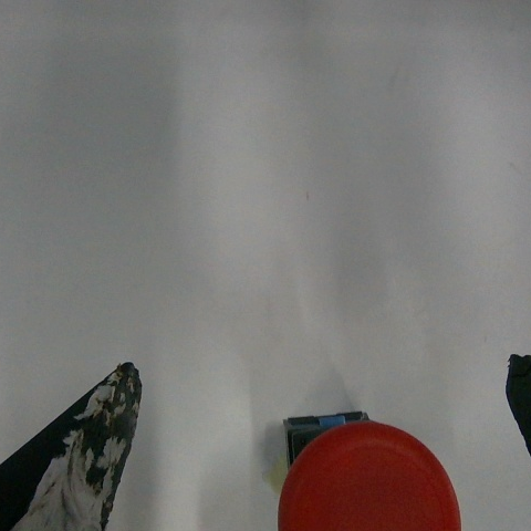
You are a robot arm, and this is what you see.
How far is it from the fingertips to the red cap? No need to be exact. about 2 centimeters
